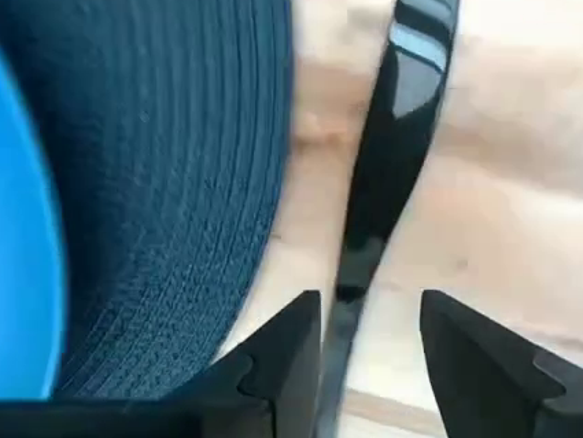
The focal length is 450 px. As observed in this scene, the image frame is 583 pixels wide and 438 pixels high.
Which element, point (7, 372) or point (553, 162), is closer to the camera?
point (553, 162)

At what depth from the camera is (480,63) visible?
123mm

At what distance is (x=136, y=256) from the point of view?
0.15 metres

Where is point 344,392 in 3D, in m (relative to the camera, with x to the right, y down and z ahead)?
(0.020, 0.063, 0.158)

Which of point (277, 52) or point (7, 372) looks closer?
point (277, 52)

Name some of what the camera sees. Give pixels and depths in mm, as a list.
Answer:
- shiny metal utensil (393, 143): 132 mm

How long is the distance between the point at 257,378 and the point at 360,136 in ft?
0.29

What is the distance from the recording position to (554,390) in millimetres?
57

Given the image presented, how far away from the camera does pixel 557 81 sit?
0.401 feet

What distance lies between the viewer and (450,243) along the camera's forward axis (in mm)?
139

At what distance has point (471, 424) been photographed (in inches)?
2.93

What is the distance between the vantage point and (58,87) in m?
0.14

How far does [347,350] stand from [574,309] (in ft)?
0.26

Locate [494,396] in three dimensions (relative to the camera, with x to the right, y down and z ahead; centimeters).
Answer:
(3.2, 2.8, 6.6)

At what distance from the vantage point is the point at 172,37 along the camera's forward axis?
12.8 centimetres

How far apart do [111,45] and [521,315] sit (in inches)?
6.01

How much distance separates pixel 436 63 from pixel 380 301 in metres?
0.08

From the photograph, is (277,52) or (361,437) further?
(361,437)
